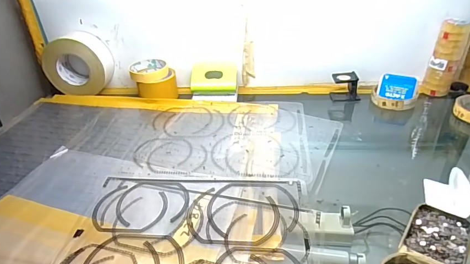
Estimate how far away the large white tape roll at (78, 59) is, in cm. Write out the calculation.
Edge pixels: (41, 63), (115, 64)
Actual span ≈ 16.9 cm
Span in pixels = √((115 − 41)² + (64 − 63)²) = 74 px
Focal length ≈ 340 px
Distance = focal length × actual span ÷ span in pixels = 340 × 16.9 ÷ 74 = 77.6 cm
